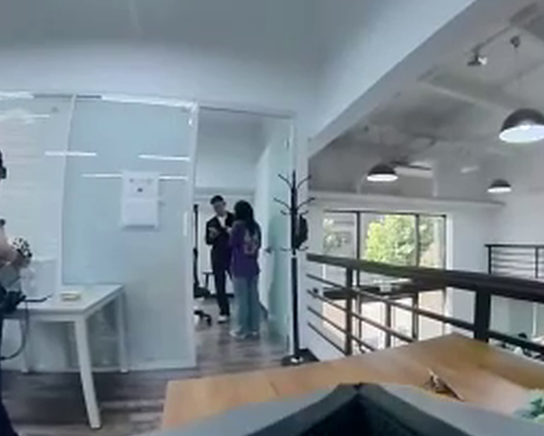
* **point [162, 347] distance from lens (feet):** 9.4
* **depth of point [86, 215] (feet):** 9.2
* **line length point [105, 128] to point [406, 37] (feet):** 8.6
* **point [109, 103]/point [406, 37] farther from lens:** point [109, 103]
